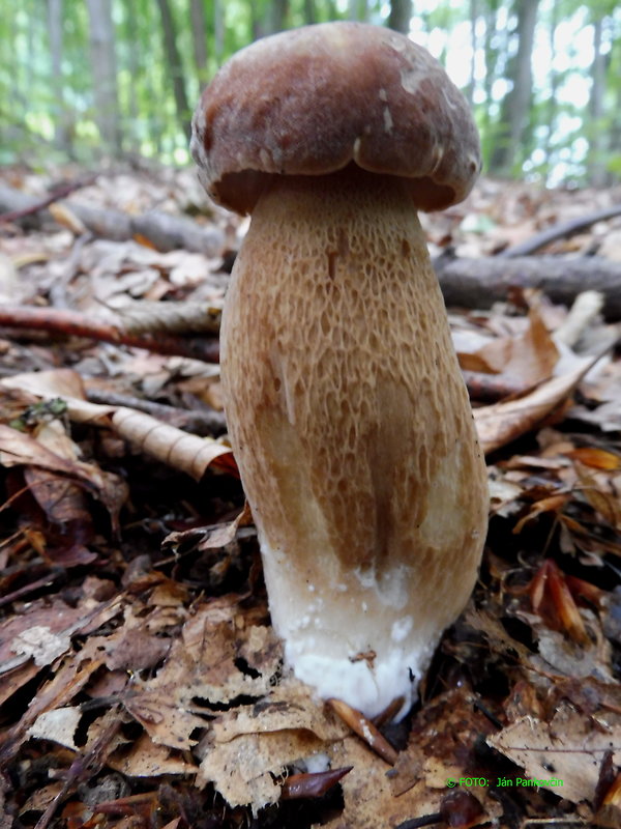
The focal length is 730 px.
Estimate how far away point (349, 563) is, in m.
0.156
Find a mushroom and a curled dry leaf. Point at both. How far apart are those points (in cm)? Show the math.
Mushroom: pixel (347, 349), depth ~ 14.4 cm
Curled dry leaf: pixel (525, 409), depth ~ 21.9 cm
Gap in the image plane ~ 5.8 cm
Depth gap = 21.9 - 14.4 = 7.5 cm
Distance = sqrt(gap in the image plane**2 + depth gap**2) = sqrt(5.8**2 + 7.5**2) = 9.5 cm
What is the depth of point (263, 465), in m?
0.153
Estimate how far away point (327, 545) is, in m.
0.155
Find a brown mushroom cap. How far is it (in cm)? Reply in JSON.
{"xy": [334, 116], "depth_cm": 12.8}
